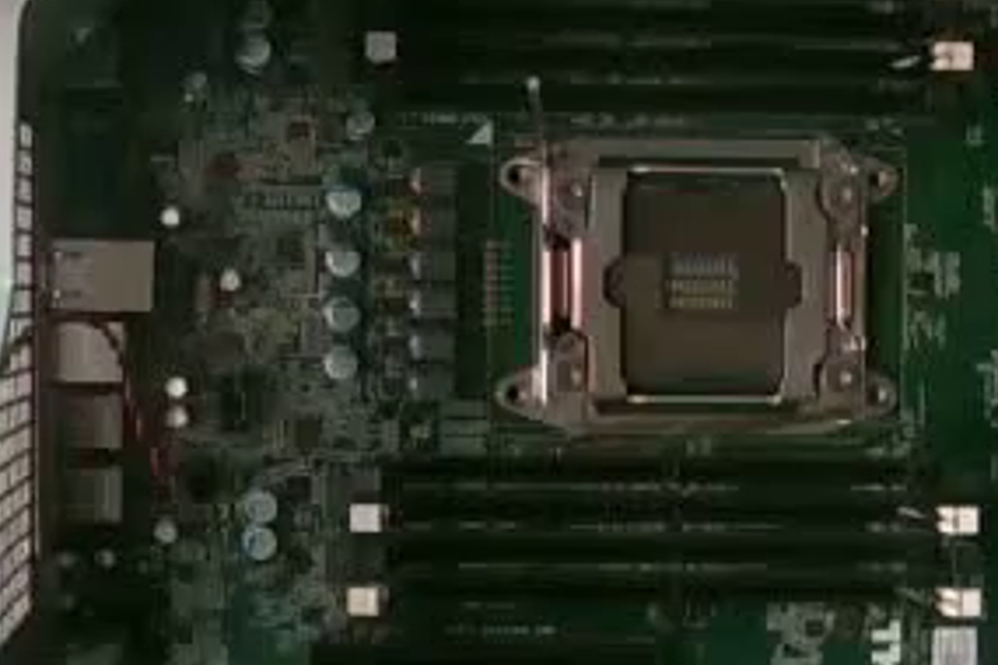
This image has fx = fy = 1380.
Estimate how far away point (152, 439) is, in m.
0.351
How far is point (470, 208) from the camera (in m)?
0.355
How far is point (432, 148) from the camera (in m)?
0.355
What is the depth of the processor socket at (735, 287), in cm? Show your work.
True size ≈ 8.3 cm
Endpoints: (537, 287), (863, 287)
Size in the image = 863 − 537 = 326 px
Distance = focal length × true size ÷ size in the image = 1380 × 8.3 ÷ 326 = 35.1 cm
